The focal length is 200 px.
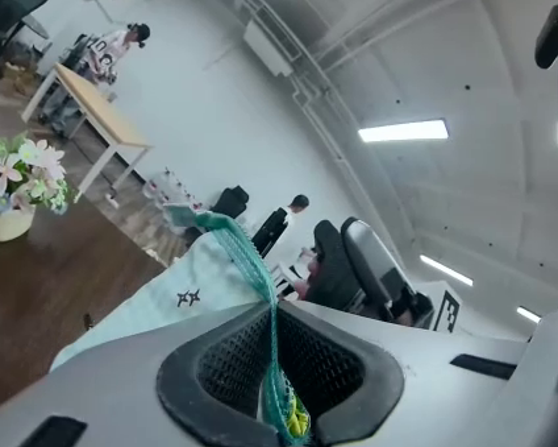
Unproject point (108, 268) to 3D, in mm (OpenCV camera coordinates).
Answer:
(-448, 129, 425)

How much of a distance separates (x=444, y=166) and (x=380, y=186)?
1.589 meters

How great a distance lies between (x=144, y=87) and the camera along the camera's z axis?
235.6 cm

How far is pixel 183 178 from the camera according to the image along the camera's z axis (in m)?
3.048

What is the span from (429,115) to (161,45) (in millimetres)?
4279

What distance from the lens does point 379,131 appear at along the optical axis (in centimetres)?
216.5

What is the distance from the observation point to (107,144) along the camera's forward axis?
2.514 m

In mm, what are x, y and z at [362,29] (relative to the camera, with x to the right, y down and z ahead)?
(1097, -2400, 1746)

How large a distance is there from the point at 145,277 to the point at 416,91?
10.900 ft

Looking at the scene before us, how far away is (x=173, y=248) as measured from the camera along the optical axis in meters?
2.328

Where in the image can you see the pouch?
(177,297)

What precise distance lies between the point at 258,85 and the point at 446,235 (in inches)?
200.32

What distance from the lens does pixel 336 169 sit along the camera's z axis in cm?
391.0

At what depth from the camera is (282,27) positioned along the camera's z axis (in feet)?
6.388

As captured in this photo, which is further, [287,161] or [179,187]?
[287,161]

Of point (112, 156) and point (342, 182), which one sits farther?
point (342, 182)

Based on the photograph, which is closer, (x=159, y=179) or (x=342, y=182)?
(x=159, y=179)

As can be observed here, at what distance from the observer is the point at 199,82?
2.630 m
